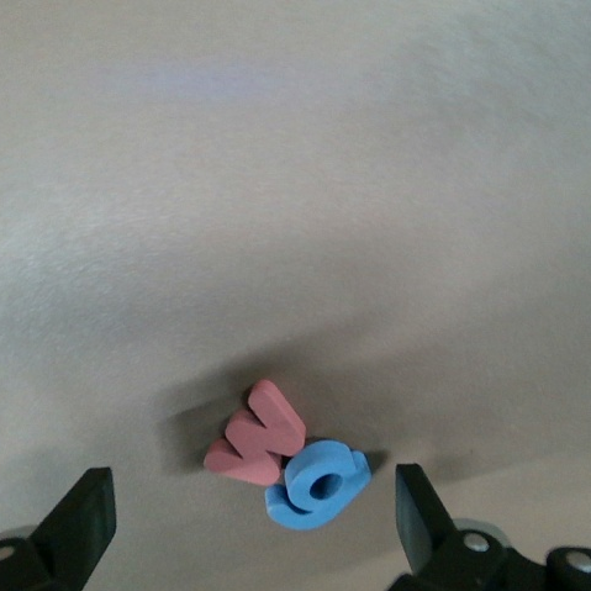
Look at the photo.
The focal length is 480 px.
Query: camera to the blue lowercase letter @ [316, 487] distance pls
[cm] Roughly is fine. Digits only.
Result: 16
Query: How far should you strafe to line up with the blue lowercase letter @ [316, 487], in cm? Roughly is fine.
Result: right: 2
